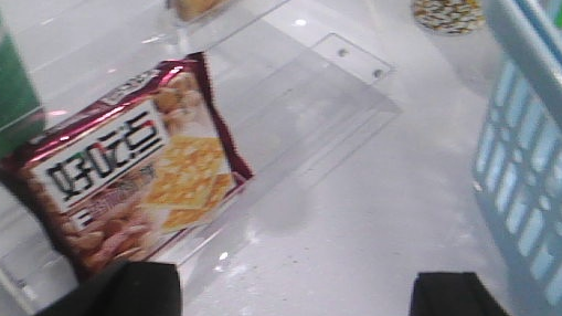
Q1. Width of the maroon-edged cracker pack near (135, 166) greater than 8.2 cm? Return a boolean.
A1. true

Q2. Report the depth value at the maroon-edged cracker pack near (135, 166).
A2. about 35.1 cm

